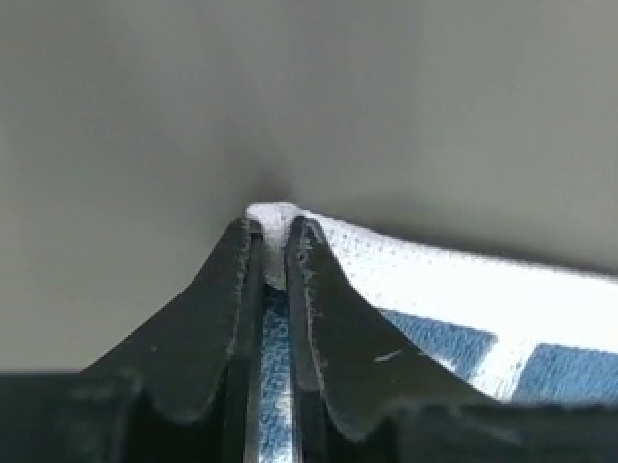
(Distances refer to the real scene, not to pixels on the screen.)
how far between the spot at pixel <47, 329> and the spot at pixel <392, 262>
~2.7 in

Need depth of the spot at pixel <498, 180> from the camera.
Depth: 6.1 in.

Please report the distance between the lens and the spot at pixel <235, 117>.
The spot at pixel <235, 117> sits about 5.6 in away.

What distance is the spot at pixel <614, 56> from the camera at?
Roughly 5.8 in.

